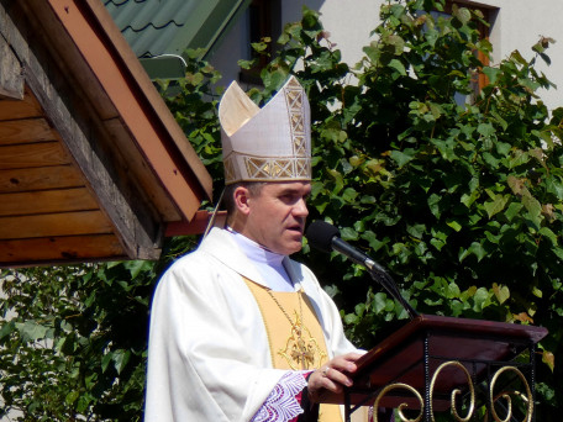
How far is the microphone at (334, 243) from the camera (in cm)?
1069.0
